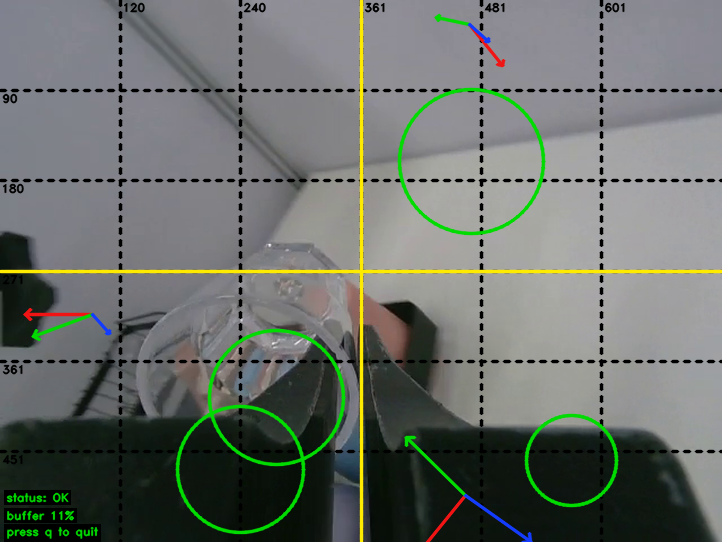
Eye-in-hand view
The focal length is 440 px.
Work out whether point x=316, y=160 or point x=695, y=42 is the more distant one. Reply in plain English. Between point x=316, y=160 and point x=695, y=42, the more distant from the lens is point x=316, y=160.
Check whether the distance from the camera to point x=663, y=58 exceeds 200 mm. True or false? true
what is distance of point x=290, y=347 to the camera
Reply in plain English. Seen from the camera, point x=290, y=347 lies at a depth of 156 mm.
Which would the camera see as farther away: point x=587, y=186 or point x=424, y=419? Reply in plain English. In this photo, of point x=587, y=186 and point x=424, y=419, the more distant one is point x=587, y=186.
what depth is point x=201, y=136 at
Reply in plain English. From where the picture was taken, point x=201, y=136 is about 855 mm away.
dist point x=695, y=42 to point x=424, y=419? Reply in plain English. distance from point x=695, y=42 to point x=424, y=419 is roughly 532 mm
